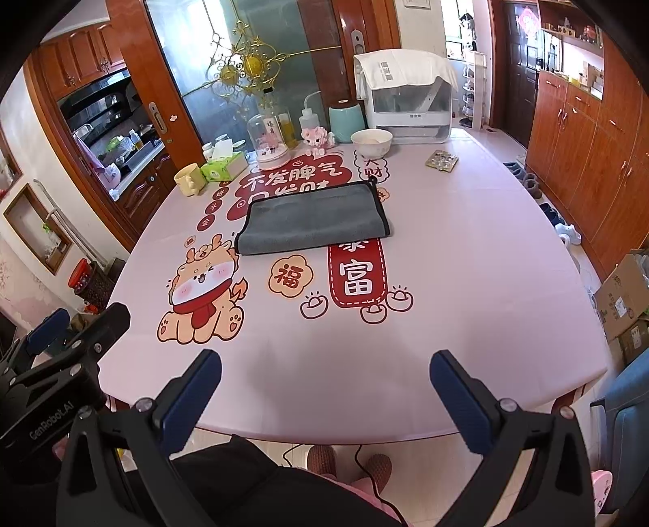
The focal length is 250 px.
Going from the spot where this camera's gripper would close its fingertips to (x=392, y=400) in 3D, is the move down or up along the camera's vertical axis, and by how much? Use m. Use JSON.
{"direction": "down", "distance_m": 0.121}

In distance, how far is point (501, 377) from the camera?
10.33 inches

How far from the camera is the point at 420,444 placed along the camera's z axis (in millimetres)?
779

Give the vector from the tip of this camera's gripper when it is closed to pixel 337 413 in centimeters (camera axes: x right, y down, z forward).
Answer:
(1.5, 14.0, 16.0)

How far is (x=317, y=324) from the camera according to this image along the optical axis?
0.371 m

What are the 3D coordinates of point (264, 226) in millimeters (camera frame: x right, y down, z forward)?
(-129, -110, 507)

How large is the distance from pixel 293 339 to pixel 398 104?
26.02 inches

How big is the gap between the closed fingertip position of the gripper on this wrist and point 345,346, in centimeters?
22.4

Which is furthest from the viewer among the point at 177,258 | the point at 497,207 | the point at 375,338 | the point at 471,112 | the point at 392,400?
the point at 471,112

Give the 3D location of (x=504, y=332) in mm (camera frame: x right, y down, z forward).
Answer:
(271, 81, 298)

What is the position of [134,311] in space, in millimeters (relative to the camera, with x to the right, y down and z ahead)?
(-461, 79, 467)

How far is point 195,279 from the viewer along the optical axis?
1.572 feet

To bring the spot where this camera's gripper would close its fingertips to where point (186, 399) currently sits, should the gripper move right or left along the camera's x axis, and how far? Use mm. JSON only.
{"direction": "left", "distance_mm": 54}

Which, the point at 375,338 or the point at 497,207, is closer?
the point at 375,338

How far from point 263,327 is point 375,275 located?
201 mm

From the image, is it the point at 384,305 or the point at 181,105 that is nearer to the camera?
the point at 384,305

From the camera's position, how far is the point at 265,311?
1.319 feet

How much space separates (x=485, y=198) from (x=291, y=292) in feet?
1.566

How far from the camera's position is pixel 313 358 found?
34.1cm

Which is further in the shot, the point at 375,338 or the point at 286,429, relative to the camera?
the point at 375,338

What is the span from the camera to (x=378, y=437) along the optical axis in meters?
0.261

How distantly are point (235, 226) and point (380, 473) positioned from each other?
3.137 ft

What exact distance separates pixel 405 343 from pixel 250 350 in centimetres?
23.3

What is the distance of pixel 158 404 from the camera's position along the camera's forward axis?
0.065 meters

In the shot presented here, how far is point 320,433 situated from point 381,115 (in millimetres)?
744

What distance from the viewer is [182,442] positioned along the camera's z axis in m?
0.066

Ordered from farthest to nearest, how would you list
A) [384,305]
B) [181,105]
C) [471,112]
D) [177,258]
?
[471,112], [181,105], [177,258], [384,305]
